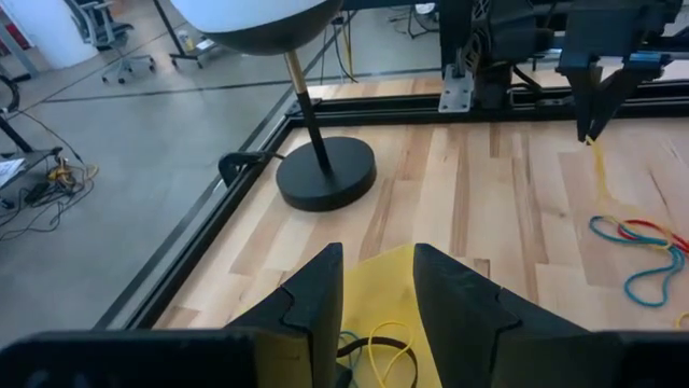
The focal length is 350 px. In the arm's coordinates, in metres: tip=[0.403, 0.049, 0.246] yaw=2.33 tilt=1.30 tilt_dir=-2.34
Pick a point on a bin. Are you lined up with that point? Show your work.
Bin: at (398, 313)
Where the gripper would land, going straight down: below the picture
Gap right in the picture ≈ 0.003 m
Gap up in the picture ≈ 0.139 m
Picture right, in the arm's axes = (cos(yaw), sin(yaw)) = (cos(2.33), sin(2.33)) = (-0.688, 0.725)
Picture up, in the arm's axes = (-sin(yaw), cos(yaw)) = (-0.725, -0.688)
Move = gap right * picture right + gap up * picture up = 0.003 * (-0.688, 0.725) + 0.139 * (-0.725, -0.688) = (-0.103, -0.093) m
Target = tip + move = (0.403, 0.049) + (-0.103, -0.093) = (0.300, -0.044) m
Length of the move = sqrt((-0.103)^2 + (-0.093)^2) = 0.139 m
Lined up (within 0.02 m)? 0.139 >= 0.02, so no
